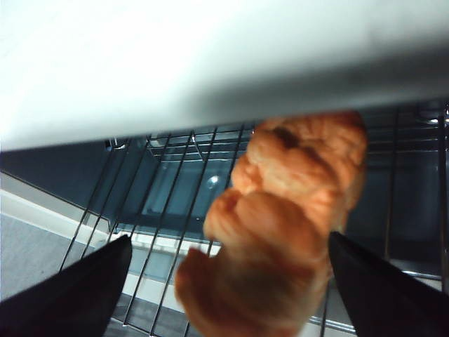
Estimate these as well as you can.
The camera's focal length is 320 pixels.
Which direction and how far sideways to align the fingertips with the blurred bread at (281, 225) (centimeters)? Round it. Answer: Close to 2 cm to the right.
